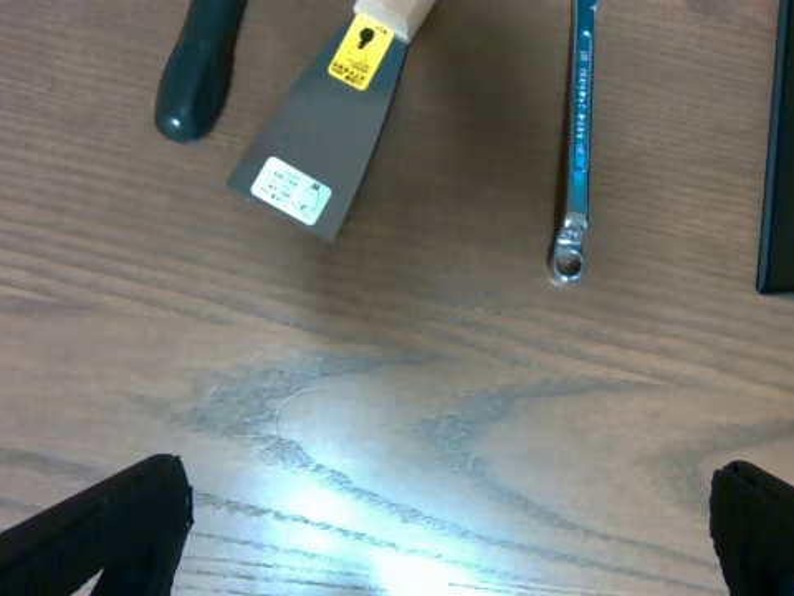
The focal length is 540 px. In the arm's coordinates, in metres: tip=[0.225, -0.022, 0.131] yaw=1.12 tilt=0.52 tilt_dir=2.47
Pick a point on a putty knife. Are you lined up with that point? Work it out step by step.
Putty knife: at (303, 166)
Spot straight below the gripper: (410, 393)
Offset right in the picture ~ -0.047 m
Offset up in the picture ~ 0.097 m
Picture right, in the arm's axes = (cos(yaw), sin(yaw)) = (cos(1.12), sin(1.12)) = (0.436, 0.900)
Picture up, in the arm's axes = (-sin(yaw), cos(yaw)) = (-0.900, 0.436)
Move = offset right * picture right + offset up * picture up = -0.047 * (0.436, 0.900) + 0.097 * (-0.900, 0.436) = (-0.108, 0.000) m
New position = tip + move = (0.225, -0.022) + (-0.108, 0.000) = (0.117, -0.022) m
Length of the move = sqrt((-0.108)**2 + 0.000**2) = 0.108 m
Lined up (within 0.02 m)? 0.108 >= 0.02, so no
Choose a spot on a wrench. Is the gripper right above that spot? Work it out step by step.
Wrench: at (568, 250)
Spot straight below the gripper: (410, 393)
Offset right in the picture ~ 0.068 m
Offset up in the picture ~ 0.063 m
Picture right, in the arm's axes = (cos(yaw), sin(yaw)) = (cos(1.12), sin(1.12)) = (0.436, 0.900)
Picture up, in the arm's axes = (-sin(yaw), cos(yaw)) = (-0.900, 0.436)
Move = offset right * picture right + offset up * picture up = 0.068 * (0.436, 0.900) + 0.063 * (-0.900, 0.436) = (-0.027, 0.089) m
New position = tip + move = (0.225, -0.022) + (-0.027, 0.089) = (0.198, 0.067) m
Length of the move = sqrt((-0.027)**2 + 0.089**2) = 0.093 m
Lined up (within 0.02 m)? 0.093 >= 0.02, so no
